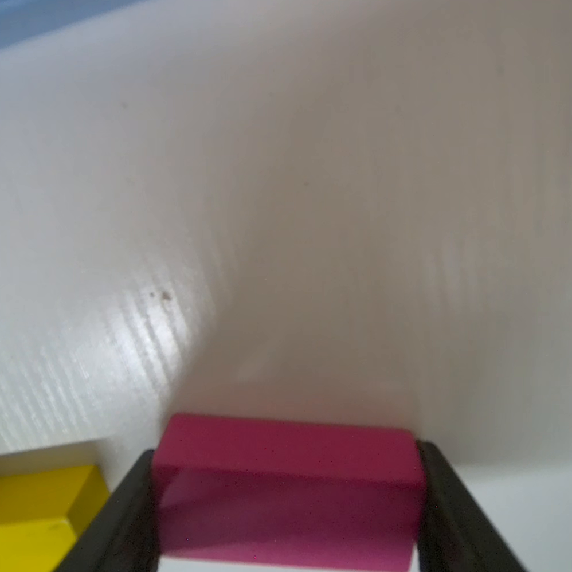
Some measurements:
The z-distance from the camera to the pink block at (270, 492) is 8.4 cm.
